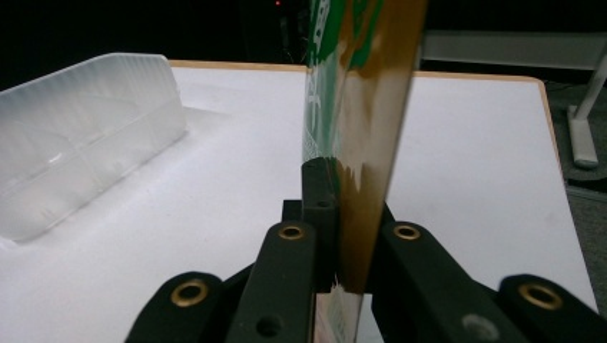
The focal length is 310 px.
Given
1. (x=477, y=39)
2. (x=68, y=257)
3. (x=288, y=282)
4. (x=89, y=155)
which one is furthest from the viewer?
(x=477, y=39)

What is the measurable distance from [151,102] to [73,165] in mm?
147

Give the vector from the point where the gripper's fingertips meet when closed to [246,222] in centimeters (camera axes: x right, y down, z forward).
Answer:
(-5.6, 3.6, 14.9)

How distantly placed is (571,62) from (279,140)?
5.308 feet

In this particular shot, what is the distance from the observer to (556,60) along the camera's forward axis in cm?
136.9

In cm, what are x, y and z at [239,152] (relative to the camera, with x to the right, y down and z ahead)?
(-7.0, -2.1, 34.6)

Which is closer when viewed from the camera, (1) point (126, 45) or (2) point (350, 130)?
(2) point (350, 130)

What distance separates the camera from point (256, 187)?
294mm

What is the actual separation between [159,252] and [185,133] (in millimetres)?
190

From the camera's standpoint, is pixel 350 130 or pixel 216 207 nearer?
pixel 350 130

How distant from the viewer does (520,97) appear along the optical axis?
1.194 feet

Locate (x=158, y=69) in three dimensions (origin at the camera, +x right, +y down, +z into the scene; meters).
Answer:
(-0.173, -0.122, 0.370)

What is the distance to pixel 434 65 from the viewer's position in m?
1.71

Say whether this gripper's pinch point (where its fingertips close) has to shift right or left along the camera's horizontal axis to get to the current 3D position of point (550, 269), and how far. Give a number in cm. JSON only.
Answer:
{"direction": "right", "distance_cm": 14.7}

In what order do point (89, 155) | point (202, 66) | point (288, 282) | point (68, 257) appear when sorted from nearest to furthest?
point (288, 282), point (68, 257), point (89, 155), point (202, 66)

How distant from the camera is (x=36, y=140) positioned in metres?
0.36

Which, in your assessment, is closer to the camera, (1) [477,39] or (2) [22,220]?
(2) [22,220]

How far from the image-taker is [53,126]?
37.5 cm

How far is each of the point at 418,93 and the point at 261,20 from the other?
138.9 cm

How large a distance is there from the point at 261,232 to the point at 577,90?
2.10m

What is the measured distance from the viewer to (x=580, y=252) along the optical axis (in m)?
0.20

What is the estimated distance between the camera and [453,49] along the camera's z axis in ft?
4.99

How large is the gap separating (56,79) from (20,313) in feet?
0.91

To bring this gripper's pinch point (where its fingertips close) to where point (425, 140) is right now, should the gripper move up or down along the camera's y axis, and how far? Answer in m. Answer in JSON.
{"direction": "up", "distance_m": 0.038}

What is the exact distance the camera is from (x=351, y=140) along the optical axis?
0.235 feet

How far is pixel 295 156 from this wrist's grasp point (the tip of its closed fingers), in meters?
0.22

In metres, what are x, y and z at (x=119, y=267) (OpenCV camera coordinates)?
(-0.141, 0.075, 0.239)
